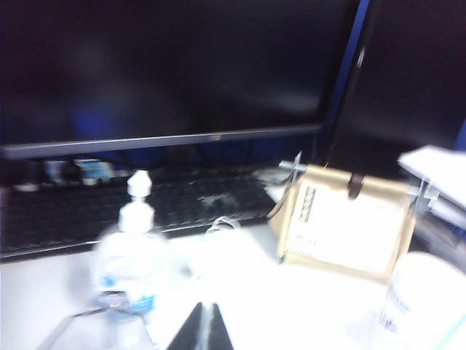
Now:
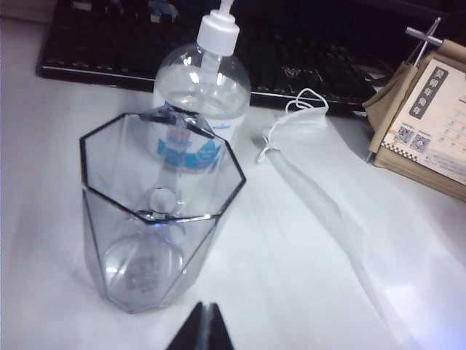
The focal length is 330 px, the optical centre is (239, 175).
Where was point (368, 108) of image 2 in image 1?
[271, 219]
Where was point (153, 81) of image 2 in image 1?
[92, 243]
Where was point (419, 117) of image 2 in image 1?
[305, 223]
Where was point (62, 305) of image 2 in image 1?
out of view
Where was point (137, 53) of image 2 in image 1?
[77, 223]
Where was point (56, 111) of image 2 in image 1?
[13, 293]
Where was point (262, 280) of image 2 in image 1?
out of view
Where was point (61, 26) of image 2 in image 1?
[10, 216]
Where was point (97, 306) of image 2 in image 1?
out of view
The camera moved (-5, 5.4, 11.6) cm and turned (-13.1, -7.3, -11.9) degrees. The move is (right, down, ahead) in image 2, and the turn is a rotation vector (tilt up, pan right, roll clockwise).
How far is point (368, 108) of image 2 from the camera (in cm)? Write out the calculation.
Match in image 1: (271, 219)
Lens distortion: small
Without the rotation = (271, 219) rotated by (13.1, 7.3, 11.9) degrees = (312, 154)
Shift in x = 312 - 368 = -56 px
Pixels from centre = 312 - 239 = 73 px
Depth = (focal length × move right - pixels from centre × move ahead) / shift = (330 × (-5) - 73 × 11.6) / (-56) = (-1650 - 846.8) / (-56) = -2496.8 / (-56) = 44.6 cm
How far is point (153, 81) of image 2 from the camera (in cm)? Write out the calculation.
Match in image 1: (92, 243)
Lens distortion: small
Without the rotation = (92, 243) rotated by (13.1, 7.3, 11.9) degrees = (139, 140)
Shift in y = 140 - 81 = 59 px
Pixels from centre = 140 - 175 = -35 px
Depth = (focal length × move down - pixels from centre × move ahead) / shift = (330 × 5.4 - (-35) × 11.6) / 59 = (1782 - (-406)) / 59 = 2188 / 59 = 37.1 cm
